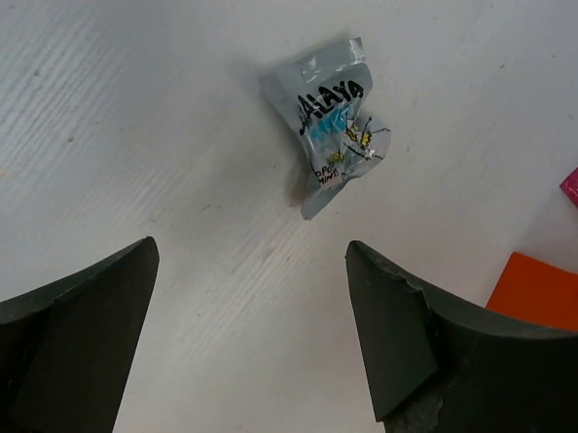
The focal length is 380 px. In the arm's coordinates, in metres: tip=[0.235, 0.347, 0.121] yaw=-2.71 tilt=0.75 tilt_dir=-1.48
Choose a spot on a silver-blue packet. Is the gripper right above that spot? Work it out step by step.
Silver-blue packet: at (336, 126)
Spot straight below the gripper: (210, 202)
Error right in the picture ~ 0.075 m
Error up in the picture ~ 0.047 m
Picture right, in the arm's axes = (cos(yaw), sin(yaw)) = (cos(-2.71), sin(-2.71)) = (-0.908, -0.418)
Picture up, in the arm's axes = (-sin(yaw), cos(yaw)) = (0.418, -0.908)
Move = error right * picture right + error up * picture up = 0.075 * (-0.908, -0.418) + 0.047 * (0.418, -0.908) = (-0.048, -0.074) m
Goal = tip + move = (0.235, 0.347) + (-0.048, -0.074) = (0.187, 0.273) m
Length of the move = sqrt((-0.048)**2 + (-0.074)**2) = 0.088 m
Lined up (within 0.02 m)? 0.088 >= 0.02, so no
